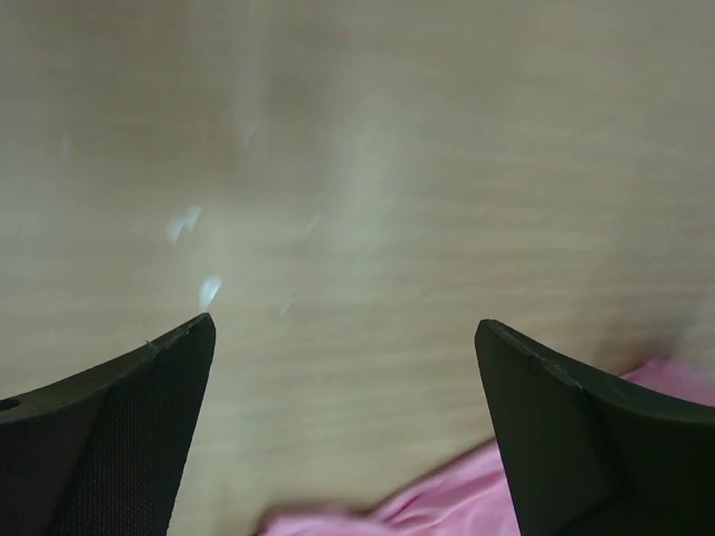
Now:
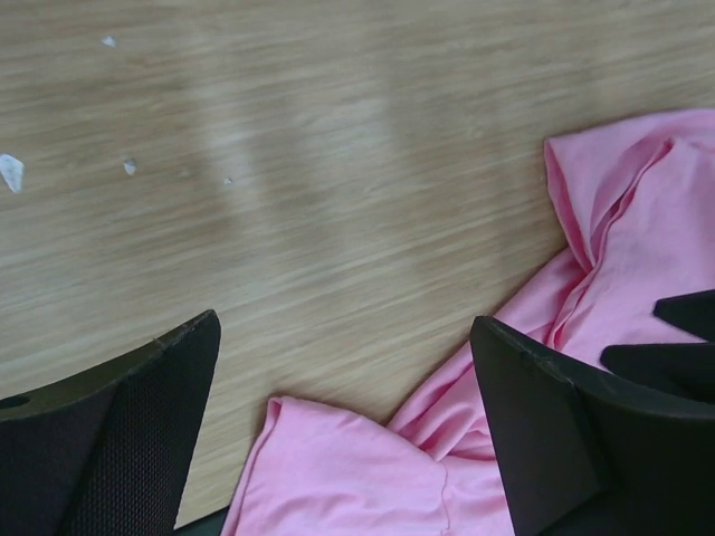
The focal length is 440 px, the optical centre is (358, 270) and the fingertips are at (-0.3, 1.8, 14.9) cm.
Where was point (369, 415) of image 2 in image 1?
[354, 506]
